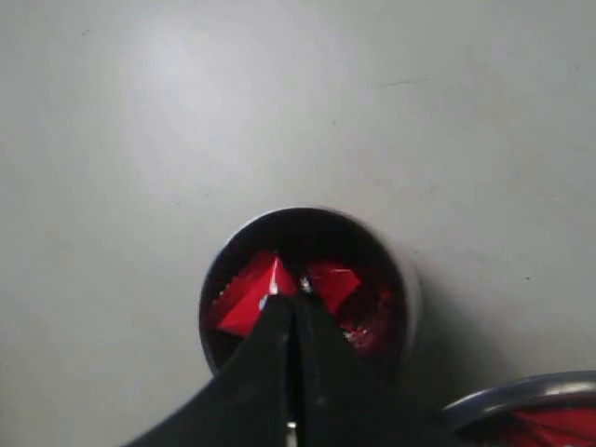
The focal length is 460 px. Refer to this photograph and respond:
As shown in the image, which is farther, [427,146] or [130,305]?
[130,305]

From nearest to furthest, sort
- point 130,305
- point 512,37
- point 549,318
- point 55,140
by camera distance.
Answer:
point 549,318
point 512,37
point 130,305
point 55,140

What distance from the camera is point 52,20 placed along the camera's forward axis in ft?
0.95

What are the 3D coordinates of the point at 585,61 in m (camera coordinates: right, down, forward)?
(0.128, -0.063, 0.205)

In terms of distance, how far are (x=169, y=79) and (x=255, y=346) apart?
0.21 m

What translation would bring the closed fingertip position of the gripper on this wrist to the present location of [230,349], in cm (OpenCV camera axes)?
(-2.1, 1.5, 2.9)

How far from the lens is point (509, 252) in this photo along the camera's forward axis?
0.653ft

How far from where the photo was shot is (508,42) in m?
0.21

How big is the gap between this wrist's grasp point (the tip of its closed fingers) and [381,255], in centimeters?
3.7

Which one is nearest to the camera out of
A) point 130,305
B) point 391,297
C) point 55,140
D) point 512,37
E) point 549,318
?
point 391,297

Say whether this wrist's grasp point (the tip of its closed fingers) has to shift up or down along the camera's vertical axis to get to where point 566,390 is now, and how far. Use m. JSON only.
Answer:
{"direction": "down", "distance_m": 0.030}

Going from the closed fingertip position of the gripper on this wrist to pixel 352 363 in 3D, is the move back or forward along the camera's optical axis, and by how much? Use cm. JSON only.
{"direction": "back", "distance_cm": 3.7}

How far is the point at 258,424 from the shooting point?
0.06 m

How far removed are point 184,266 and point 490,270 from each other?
146 millimetres

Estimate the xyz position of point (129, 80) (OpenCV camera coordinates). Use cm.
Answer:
(-9.5, -7.1, 26.6)

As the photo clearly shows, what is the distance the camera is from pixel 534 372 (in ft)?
0.62

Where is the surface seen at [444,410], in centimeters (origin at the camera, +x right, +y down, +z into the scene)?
(5.2, 7.2, 16.2)

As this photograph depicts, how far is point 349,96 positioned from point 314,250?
0.10m

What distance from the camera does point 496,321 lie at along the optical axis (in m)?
0.20

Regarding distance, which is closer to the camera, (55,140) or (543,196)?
(543,196)

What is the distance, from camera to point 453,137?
214mm

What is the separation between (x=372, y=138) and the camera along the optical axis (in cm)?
22.3

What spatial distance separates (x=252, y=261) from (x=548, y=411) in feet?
0.37

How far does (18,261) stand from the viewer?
262 mm

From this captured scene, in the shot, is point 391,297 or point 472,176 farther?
point 472,176

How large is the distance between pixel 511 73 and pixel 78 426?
10.71 inches

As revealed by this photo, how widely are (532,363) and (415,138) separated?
10.8 cm
